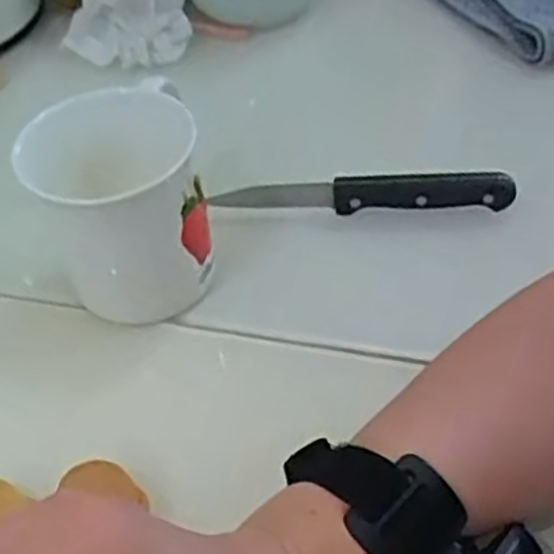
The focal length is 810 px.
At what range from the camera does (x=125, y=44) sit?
24.76 inches

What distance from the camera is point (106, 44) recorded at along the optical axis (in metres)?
0.633

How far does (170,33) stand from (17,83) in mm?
132

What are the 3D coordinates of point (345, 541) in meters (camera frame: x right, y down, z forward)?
(0.021, 0.082, 0.242)

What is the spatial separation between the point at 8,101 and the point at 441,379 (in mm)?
460

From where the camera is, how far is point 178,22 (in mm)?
607

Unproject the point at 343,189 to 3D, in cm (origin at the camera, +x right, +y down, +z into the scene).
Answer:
(3.7, -4.5, 45.8)

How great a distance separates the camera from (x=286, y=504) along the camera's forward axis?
252 millimetres

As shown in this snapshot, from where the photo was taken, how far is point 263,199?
0.470 metres

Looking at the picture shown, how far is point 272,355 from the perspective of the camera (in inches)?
16.39

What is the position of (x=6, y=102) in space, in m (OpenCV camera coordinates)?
(-0.200, -0.124, 0.643)

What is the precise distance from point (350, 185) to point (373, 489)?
0.234m

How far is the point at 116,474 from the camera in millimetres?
341

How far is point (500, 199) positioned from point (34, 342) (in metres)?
0.268

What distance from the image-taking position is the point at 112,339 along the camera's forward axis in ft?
1.450

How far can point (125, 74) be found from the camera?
596 mm
